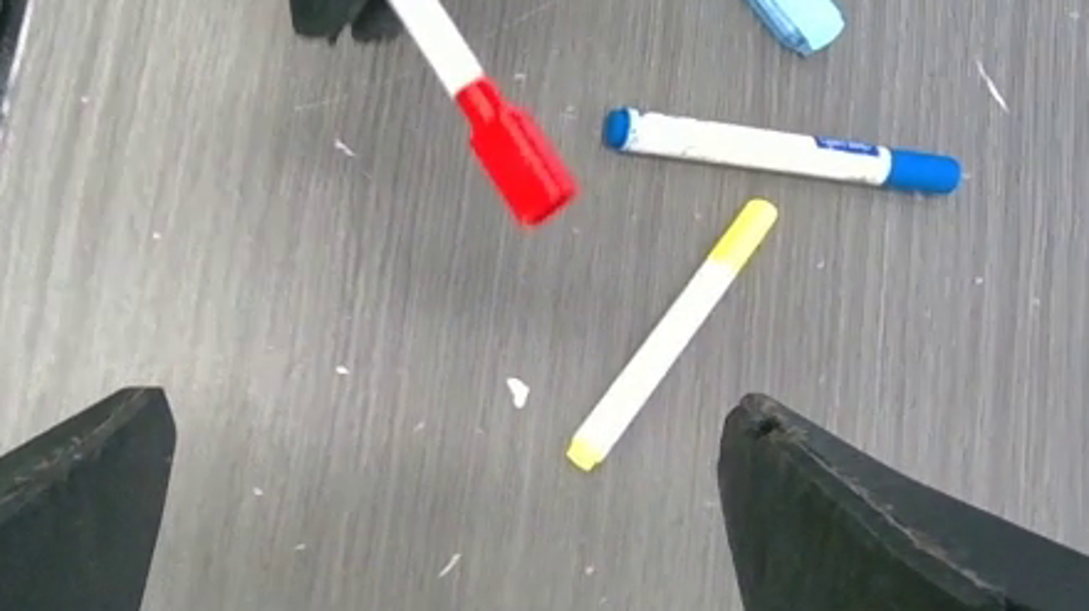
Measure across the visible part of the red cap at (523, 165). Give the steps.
Physical size ~ 3.4 cm
Endpoints: (466, 86), (556, 211)
Apparent size = sqrt((556 - 466)**2 + (211 - 86)**2) = 154 px
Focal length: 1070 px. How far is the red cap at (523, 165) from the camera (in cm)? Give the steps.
Distance from the camera = focal length * physical size / apparent size = 1070 * 3.4 / 154 = 23.6 cm
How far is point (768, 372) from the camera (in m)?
0.404
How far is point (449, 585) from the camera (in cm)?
36.9
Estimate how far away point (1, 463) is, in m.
0.115
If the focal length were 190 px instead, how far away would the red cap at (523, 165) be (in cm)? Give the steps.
Distance from the camera = focal length * physical size / apparent size = 190 * 3.4 / 154 = 4.2 cm
